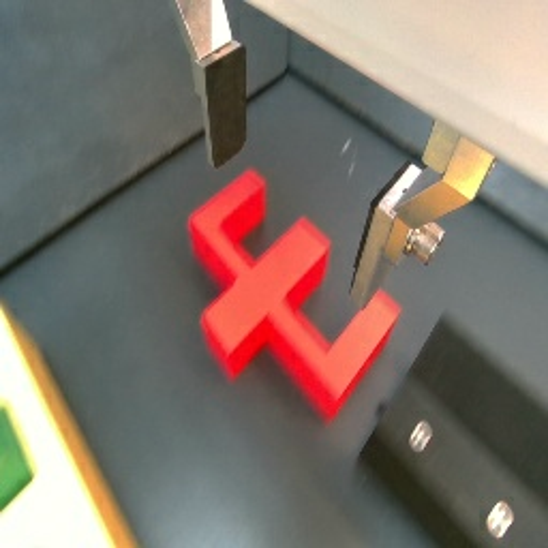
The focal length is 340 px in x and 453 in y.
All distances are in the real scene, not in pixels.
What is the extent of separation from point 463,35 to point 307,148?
0.31 metres

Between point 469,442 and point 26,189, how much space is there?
0.36m

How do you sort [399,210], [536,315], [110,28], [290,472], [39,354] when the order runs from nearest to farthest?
[399,210]
[290,472]
[39,354]
[536,315]
[110,28]

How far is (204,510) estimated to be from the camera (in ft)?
0.65

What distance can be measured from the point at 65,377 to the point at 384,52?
0.832 feet

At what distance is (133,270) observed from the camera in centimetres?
28.1

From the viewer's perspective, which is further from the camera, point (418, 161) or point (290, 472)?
point (418, 161)

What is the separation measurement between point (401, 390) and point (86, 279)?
0.25m

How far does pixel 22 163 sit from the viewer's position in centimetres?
27.5

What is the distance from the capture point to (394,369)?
9.58 inches

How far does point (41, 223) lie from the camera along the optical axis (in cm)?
28.4

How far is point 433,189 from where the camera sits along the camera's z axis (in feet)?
0.32

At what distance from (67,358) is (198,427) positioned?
0.11m

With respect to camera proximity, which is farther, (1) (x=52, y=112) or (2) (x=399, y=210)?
(1) (x=52, y=112)

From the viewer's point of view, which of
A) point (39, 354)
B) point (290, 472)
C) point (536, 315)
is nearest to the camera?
point (290, 472)

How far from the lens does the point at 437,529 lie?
0.585ft

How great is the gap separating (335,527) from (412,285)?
0.511ft

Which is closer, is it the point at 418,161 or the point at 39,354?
the point at 39,354

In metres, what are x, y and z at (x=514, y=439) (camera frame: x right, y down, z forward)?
(0.150, 0.075, 0.202)

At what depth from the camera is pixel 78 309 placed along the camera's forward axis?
0.26 metres

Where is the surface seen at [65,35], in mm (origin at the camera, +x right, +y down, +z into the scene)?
(-175, -156, 286)

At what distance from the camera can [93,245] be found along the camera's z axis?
29.4cm

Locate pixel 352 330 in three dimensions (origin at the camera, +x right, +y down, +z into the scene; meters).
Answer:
(0.056, 0.027, 0.223)
